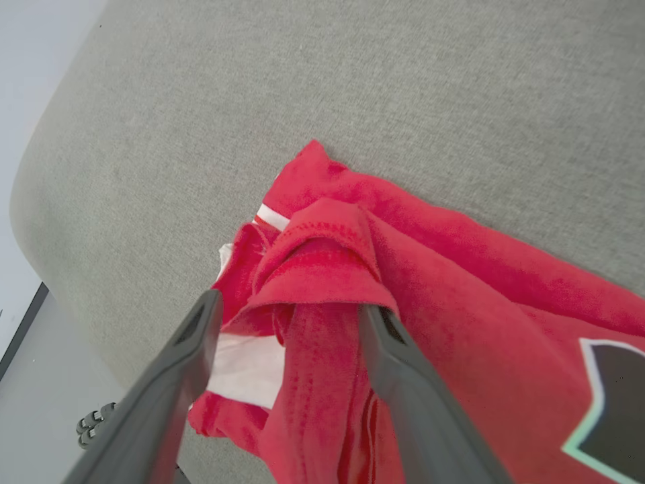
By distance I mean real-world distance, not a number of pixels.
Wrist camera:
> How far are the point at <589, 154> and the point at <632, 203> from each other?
~2.7 cm
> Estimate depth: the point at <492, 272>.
~14.5 cm
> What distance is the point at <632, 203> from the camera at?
~14.8 cm
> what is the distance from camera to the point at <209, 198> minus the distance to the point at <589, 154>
~7.7 cm
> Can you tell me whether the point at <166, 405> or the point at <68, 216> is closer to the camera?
The point at <166, 405>
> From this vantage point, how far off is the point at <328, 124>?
~20.9 cm
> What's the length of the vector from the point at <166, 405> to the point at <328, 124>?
~18.4 cm
